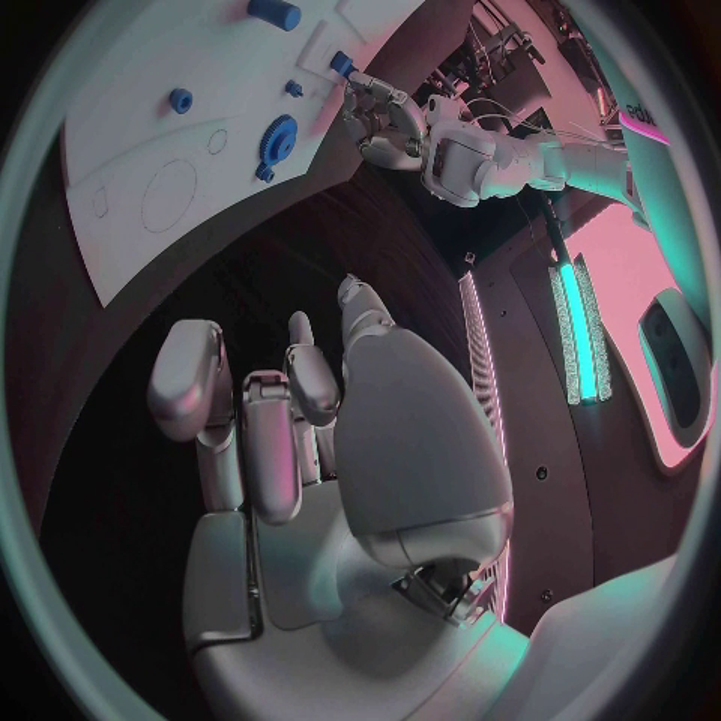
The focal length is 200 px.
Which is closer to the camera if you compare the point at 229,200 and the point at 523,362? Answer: The point at 229,200 is the nearer one.
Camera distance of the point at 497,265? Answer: It's roughly 206 centimetres from the lens.
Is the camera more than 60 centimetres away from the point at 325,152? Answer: nope
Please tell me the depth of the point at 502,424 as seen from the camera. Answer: Its depth is about 123 centimetres.
